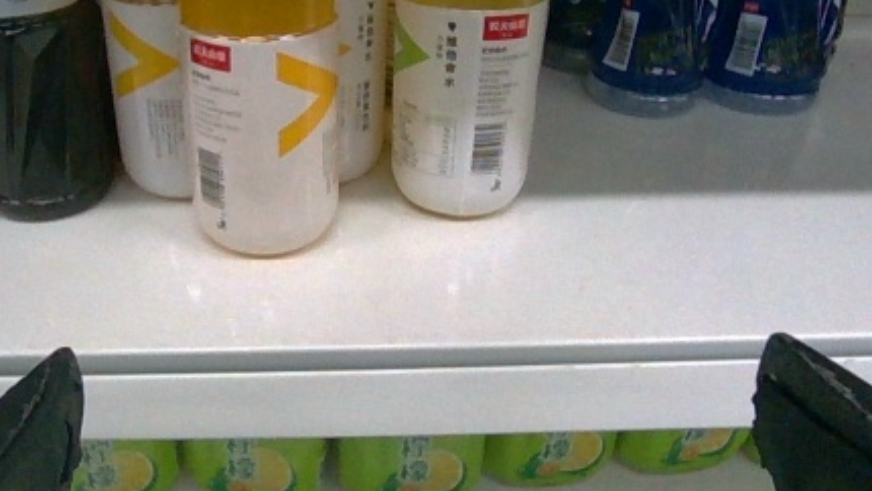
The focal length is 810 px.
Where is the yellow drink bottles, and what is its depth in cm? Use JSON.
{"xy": [260, 27], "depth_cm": 30.1}
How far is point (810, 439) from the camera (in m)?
0.087
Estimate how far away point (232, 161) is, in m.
0.326
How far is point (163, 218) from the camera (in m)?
0.384
